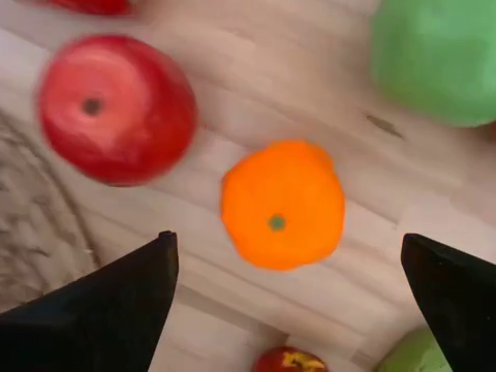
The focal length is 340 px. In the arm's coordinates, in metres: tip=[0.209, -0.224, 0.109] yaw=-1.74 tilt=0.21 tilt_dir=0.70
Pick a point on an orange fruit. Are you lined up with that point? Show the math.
Orange fruit: at (282, 205)
Going straight down, the gripper lands at: (303, 200)
Gap right in the picture ≈ -0.011 m
Gap up in the picture ≈ -0.003 m
Picture right, in the arm's axes = (cos(yaw), sin(yaw)) = (cos(-1.74), sin(-1.74)) = (-0.168, -0.986)
Picture up, in the arm's axes = (-sin(yaw), cos(yaw)) = (0.986, -0.168)
Move = gap right · picture right + gap up · picture up = -0.011 · (-0.168, -0.986) + (-0.003) · (0.986, -0.168) = (-0.001, 0.011) m
Target = tip + move = (0.209, -0.224) + (-0.001, 0.011) = (0.208, -0.213) m
Length of the move = √((-0.001)² + 0.011²) = 0.011 m
Lined up (within 0.02 m)? 0.011 < 0.02, so yes
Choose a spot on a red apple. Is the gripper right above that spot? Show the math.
Red apple: at (118, 109)
Going straight down, the gripper lands at: (303, 200)
Gap right in the picture ≈ -0.085 m
Gap up in the picture ≈ 0.043 m
Picture right, in the arm's axes = (cos(yaw), sin(yaw)) = (cos(-1.74), sin(-1.74)) = (-0.168, -0.986)
Picture up, in the arm's axes = (-sin(yaw), cos(yaw)) = (0.986, -0.168)
Move = gap right · picture right + gap up · picture up = -0.085 · (-0.168, -0.986) + 0.043 · (0.986, -0.168) = (0.057, 0.077) m
Target = tip + move = (0.209, -0.224) + (0.057, 0.077) = (0.266, -0.147) m
Length of the move = √(0.057² + 0.077²) = 0.096 m
Lined up (within 0.02 m)? 0.096 ≥ 0.02, so no
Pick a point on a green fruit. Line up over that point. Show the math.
Green fruit: at (478, 52)
Going straight down, the gripper lands at: (303, 200)
Gap right in the picture ≈ 0.064 m
Gap up in the picture ≈ 0.065 m
Picture right, in the arm's axes = (cos(yaw), sin(yaw)) = (cos(-1.74), sin(-1.74)) = (-0.168, -0.986)
Picture up, in the arm's axes = (-sin(yaw), cos(yaw)) = (0.986, -0.168)
Move = gap right · picture right + gap up · picture up = 0.064 · (-0.168, -0.986) + 0.065 · (0.986, -0.168) = (0.053, -0.074) m
Target = tip + move = (0.209, -0.224) + (0.053, -0.074) = (0.262, -0.298) m
Length of the move = √(0.053² + (-0.074)²) = 0.091 m
Lined up before moving (within 0.02 m)? 0.091 ≥ 0.02, so no
